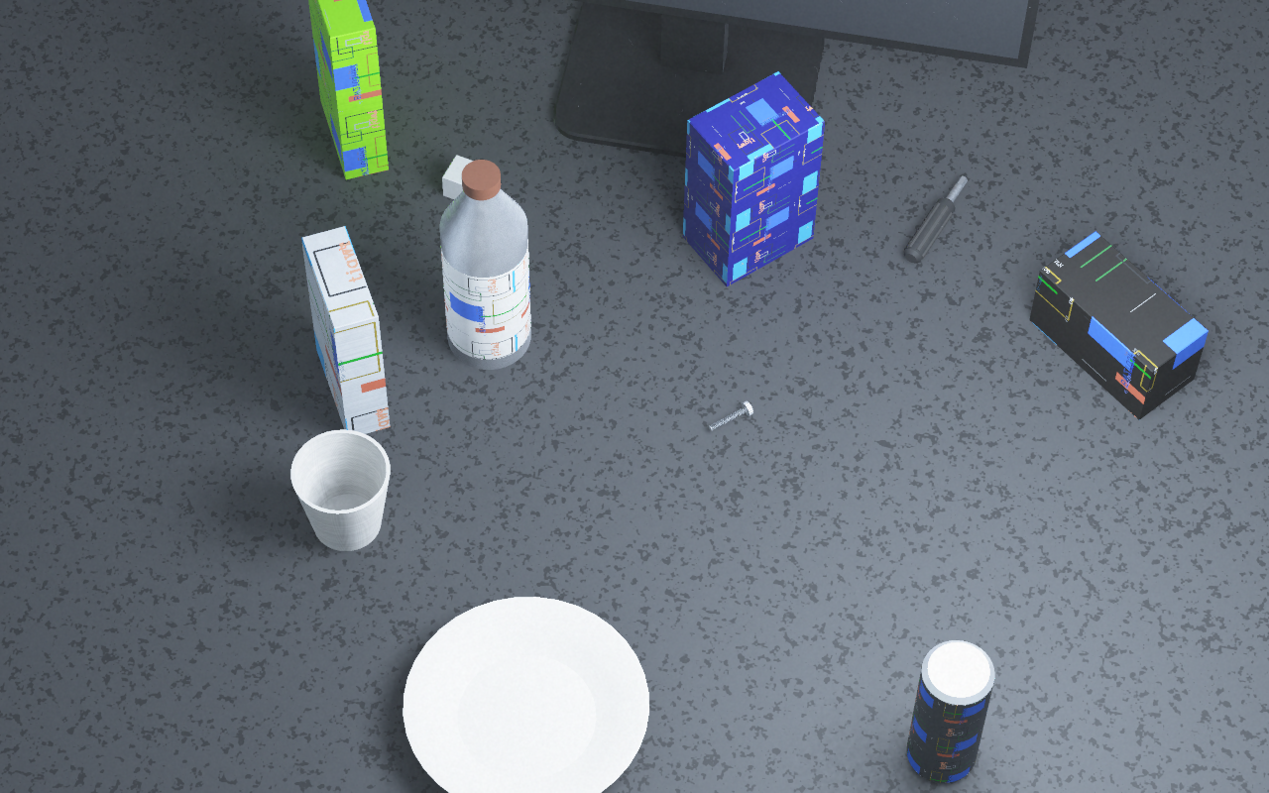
### what is distance of the box @ (346, 330) to the camera
I need it in feet. No need to be exact. Number only.
8

### Say how far point (1152, 391) is from the box @ (346, 330). I need it in feet. No need to be exact. Number only.
2

### Distance from point (308, 86) to point (250, 364) (feet)? No need to be exact. Number only.
1

### What distance separates point (660, 136) from the bottle @ (486, 272) (feet)? No need to be exact. Number only.
1

### What's the distance from my viewpoint to the bottle @ (486, 272) (feet)? No need to be exact. Number only.
8

### I want to know how far the cup @ (342, 487) is from the camera. I need it in feet. No need to be exact. Number only.
8

### Camera distance of point (132, 716) (feet)? No need to be exact. Number only.
7

### Where along the depth axis is point (340, 102), counting from the camera (feet)? No need to be exact. Number only.
8

